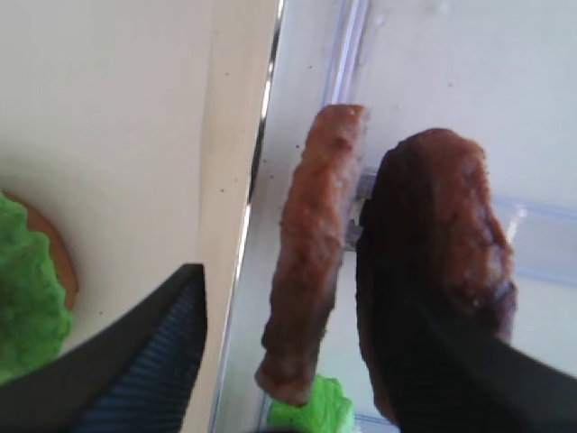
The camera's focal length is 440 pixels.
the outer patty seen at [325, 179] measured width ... 0.6 inches.
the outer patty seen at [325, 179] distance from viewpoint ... 4.1 inches.
